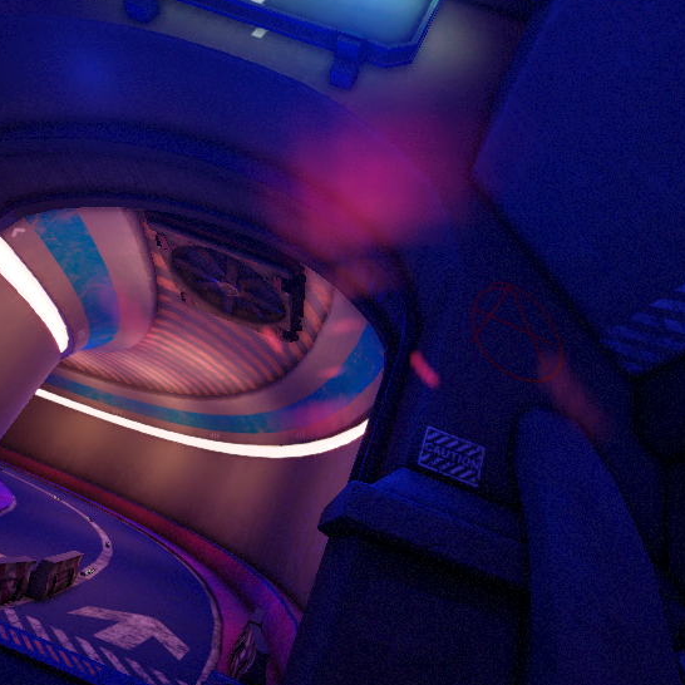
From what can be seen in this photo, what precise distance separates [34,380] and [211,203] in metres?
15.0

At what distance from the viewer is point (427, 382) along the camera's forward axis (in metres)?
6.31

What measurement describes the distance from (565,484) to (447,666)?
2.41 metres

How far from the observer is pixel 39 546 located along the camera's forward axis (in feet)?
47.8

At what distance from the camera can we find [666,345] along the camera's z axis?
5.96 meters

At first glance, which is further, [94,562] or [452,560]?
[94,562]

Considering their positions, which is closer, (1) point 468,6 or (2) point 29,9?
(2) point 29,9

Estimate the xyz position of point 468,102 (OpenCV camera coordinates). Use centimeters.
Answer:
(295, -562, 960)

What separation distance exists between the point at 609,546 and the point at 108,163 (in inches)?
582

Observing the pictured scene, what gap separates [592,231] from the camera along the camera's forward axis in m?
6.41

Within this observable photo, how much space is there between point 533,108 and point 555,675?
7.51 m

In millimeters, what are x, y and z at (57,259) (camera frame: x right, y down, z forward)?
(-10999, -3193, 15421)

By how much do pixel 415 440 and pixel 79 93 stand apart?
12394 mm

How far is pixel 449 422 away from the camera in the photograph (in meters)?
6.00

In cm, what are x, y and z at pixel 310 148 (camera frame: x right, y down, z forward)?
(-83, -498, 1048)

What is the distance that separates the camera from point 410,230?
944 centimetres

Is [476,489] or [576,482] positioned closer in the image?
[576,482]

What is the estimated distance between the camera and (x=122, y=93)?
426 inches

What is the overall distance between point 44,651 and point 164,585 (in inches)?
410

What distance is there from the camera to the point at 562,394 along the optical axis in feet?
21.1

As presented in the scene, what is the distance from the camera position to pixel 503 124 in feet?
23.8

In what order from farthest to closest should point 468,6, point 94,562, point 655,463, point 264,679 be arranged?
point 94,562, point 468,6, point 264,679, point 655,463

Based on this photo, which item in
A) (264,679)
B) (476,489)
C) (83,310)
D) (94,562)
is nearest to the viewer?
(476,489)
